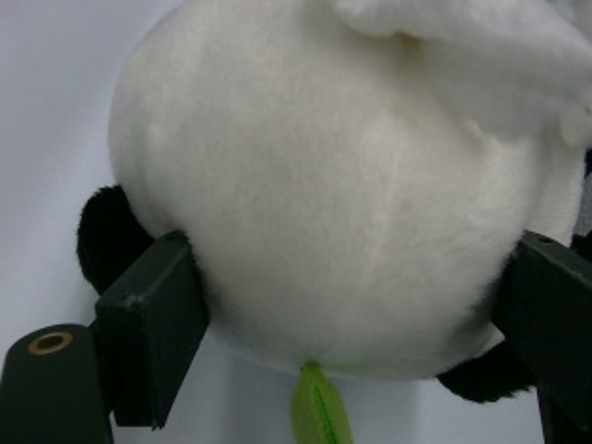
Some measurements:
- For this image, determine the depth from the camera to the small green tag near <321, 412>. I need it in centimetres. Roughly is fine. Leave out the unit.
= 8
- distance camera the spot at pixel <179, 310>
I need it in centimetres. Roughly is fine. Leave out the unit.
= 8
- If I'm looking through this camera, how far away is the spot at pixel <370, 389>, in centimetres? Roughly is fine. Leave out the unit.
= 17
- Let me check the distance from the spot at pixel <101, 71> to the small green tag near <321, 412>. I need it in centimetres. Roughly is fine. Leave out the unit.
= 23
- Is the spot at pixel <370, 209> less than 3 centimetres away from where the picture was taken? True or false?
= False
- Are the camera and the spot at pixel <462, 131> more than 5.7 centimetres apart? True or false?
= True
